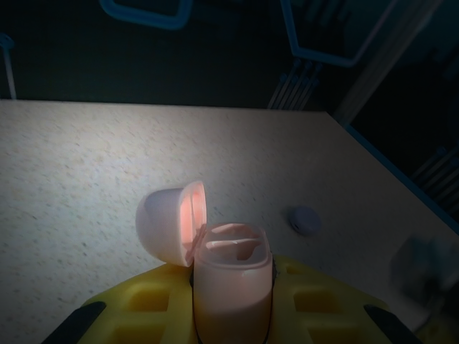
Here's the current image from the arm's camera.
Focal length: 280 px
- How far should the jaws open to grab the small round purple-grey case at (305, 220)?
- 4.5 cm.
